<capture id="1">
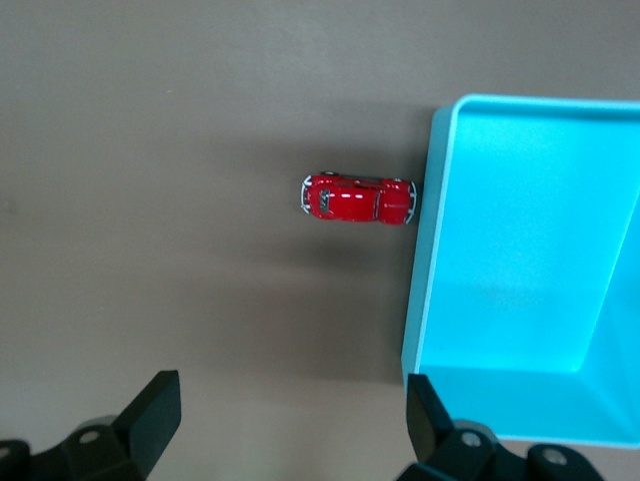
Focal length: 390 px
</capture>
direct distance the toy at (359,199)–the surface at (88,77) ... 291 mm
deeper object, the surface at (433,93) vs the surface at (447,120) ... the surface at (433,93)
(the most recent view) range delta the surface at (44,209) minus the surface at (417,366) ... 60 mm
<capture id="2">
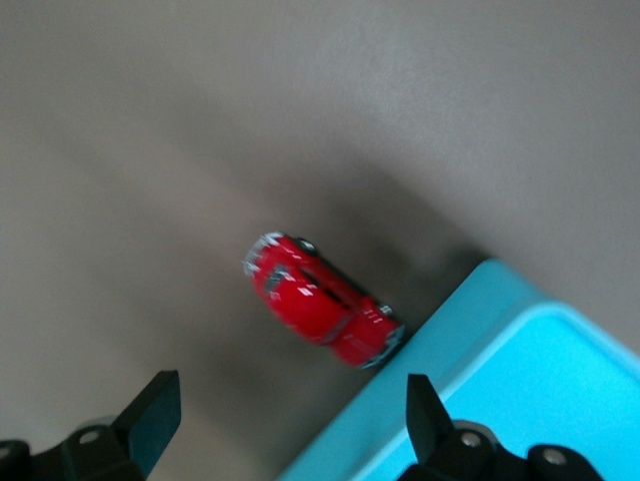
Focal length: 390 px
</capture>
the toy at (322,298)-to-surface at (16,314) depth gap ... 90 mm
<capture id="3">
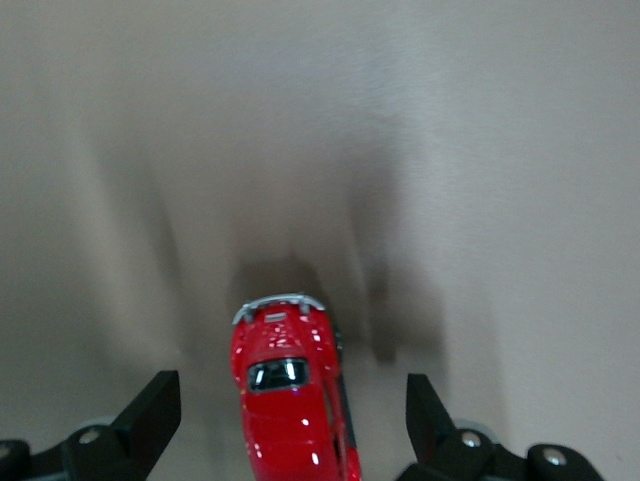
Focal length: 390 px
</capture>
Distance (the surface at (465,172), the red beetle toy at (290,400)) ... 115 mm
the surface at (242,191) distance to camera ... 167 mm
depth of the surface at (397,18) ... 152 mm
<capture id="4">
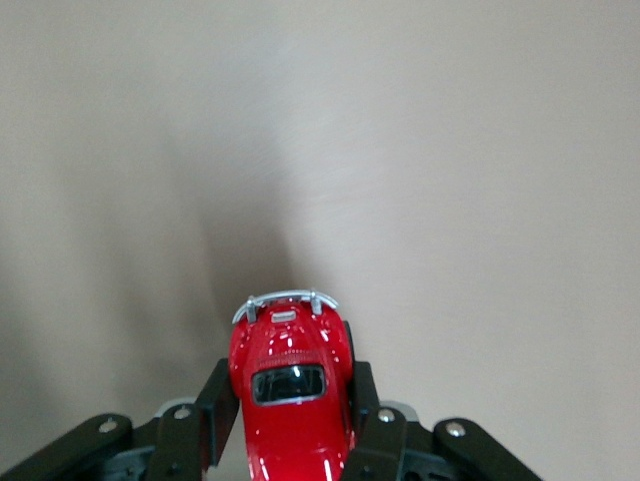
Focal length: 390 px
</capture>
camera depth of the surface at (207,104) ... 214 mm
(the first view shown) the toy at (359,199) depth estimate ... 371 mm
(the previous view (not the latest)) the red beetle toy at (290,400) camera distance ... 141 mm
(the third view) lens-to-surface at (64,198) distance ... 170 mm
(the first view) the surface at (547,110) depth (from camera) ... 329 mm
